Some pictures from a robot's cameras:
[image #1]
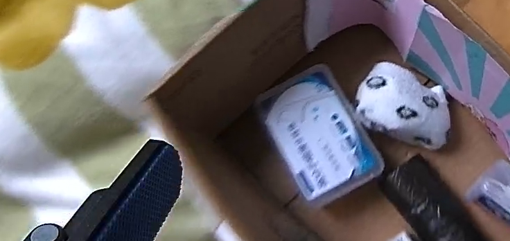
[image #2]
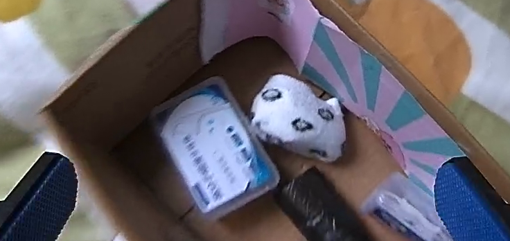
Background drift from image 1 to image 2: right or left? left
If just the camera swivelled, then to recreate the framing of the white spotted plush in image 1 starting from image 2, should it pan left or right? left
